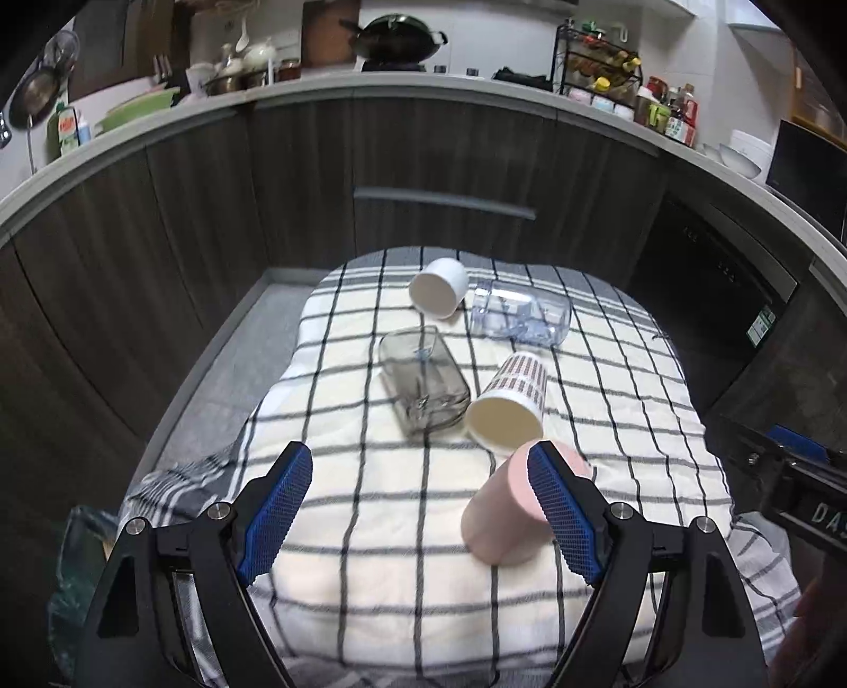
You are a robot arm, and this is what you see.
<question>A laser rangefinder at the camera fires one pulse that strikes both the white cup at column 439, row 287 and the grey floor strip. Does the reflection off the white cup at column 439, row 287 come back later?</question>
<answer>No.</answer>
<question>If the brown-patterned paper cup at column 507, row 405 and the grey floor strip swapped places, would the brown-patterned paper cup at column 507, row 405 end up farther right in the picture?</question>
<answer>No.</answer>
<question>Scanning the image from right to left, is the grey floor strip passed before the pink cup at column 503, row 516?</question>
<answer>No.</answer>
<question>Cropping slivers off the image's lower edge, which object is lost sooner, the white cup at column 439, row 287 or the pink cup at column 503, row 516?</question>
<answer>The pink cup.</answer>
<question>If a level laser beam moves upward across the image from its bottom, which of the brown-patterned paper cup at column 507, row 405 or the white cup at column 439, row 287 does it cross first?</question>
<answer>The brown-patterned paper cup.</answer>
